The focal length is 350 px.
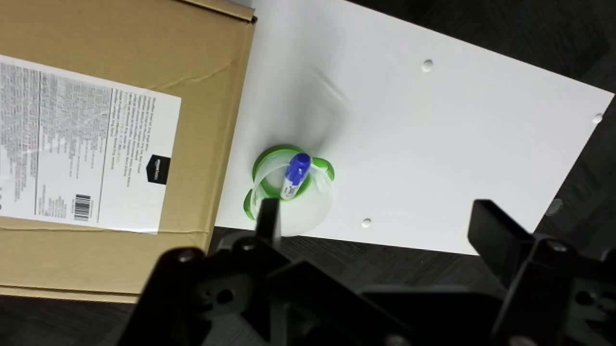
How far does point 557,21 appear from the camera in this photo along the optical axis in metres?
1.110

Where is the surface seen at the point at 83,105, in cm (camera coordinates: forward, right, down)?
(28.2, -18.1, -5.5)

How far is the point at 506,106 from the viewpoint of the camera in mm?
474

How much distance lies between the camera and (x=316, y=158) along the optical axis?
41.5 centimetres

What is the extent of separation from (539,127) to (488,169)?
90mm

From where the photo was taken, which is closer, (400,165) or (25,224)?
(25,224)

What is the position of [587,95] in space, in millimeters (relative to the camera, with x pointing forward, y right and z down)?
(494, 388, -110)

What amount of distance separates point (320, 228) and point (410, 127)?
183 mm

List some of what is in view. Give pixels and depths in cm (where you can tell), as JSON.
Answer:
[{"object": "marker", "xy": [295, 177], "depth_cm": 34.4}, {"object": "green-and-clear cup", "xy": [308, 207]}, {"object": "tabletop", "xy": [432, 143], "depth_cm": 47.3}]

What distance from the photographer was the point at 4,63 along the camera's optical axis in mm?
259

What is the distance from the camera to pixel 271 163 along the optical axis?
1.287 ft

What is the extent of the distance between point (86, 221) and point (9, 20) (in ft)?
0.555

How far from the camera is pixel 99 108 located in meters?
0.286

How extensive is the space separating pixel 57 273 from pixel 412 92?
1.395ft

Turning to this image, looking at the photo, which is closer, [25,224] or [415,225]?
[25,224]

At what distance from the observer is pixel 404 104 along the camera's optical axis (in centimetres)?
43.9

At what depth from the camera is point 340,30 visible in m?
0.385

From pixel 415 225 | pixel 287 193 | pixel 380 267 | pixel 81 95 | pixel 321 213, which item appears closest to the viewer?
pixel 81 95
